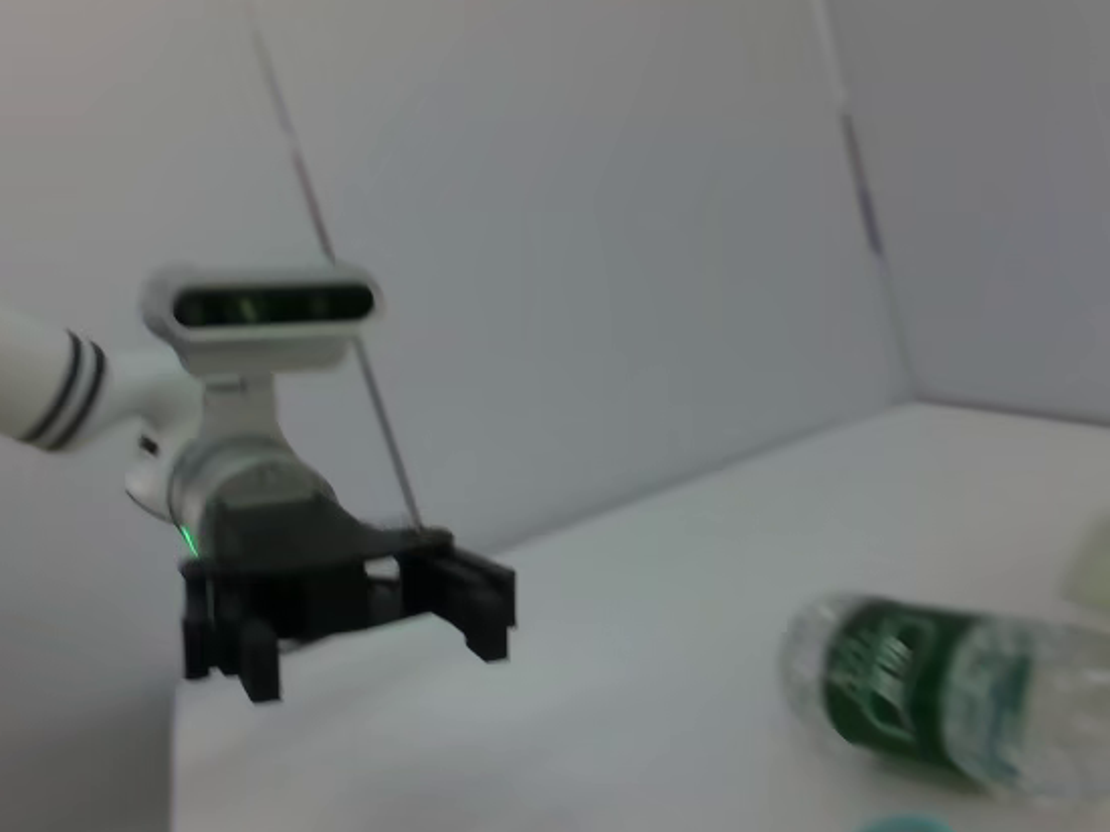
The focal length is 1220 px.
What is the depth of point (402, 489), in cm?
90.7
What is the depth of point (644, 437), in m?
0.93
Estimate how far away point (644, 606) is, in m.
0.79
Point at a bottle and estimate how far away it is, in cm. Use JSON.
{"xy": [949, 691], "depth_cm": 43.6}
